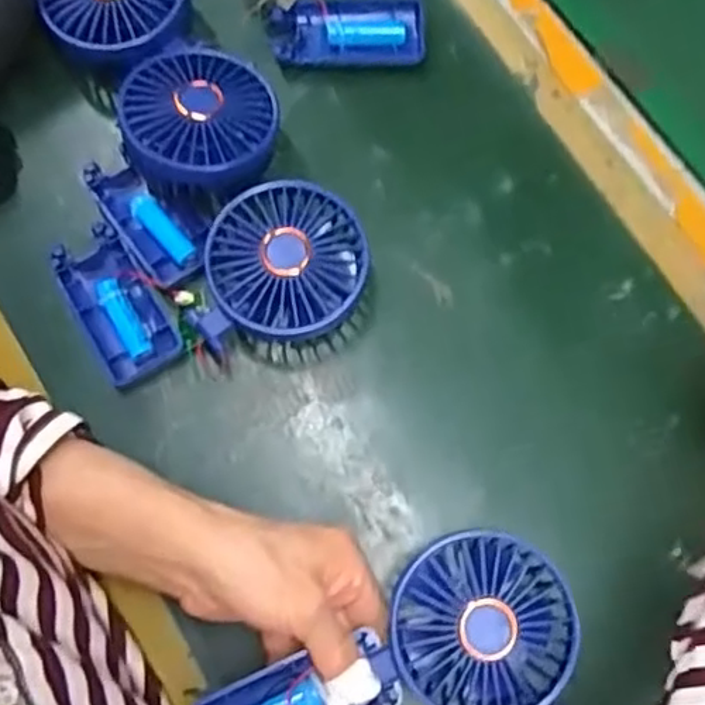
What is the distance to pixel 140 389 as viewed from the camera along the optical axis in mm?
444

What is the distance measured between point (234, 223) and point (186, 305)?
5.5 cm

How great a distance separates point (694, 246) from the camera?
0.452 metres

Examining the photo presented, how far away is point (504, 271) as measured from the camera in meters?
0.464

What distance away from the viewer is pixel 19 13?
0.483 m

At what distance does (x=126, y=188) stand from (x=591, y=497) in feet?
1.077

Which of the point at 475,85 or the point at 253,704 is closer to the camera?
the point at 253,704

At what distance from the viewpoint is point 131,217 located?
0.459 meters

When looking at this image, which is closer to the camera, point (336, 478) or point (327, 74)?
point (336, 478)

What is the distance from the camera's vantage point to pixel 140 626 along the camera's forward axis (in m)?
0.400

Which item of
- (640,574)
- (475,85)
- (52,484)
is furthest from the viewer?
(475,85)

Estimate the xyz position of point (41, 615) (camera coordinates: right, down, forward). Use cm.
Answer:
(-12.2, 10.3, 30.4)

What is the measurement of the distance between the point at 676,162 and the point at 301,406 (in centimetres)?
27.1

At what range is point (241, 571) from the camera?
34.3cm

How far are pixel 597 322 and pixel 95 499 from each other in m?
0.291

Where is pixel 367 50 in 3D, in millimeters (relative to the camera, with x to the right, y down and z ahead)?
(9, -189, 491)

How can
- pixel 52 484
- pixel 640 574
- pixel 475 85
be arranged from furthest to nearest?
pixel 475 85 > pixel 640 574 > pixel 52 484

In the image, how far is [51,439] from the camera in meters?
0.371

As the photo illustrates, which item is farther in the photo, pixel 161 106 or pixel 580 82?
pixel 580 82

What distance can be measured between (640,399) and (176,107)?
30.8cm

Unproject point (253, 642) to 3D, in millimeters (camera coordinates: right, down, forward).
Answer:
(-53, 153, 412)

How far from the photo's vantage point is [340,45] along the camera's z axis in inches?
19.55

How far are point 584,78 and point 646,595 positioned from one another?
1.039 feet
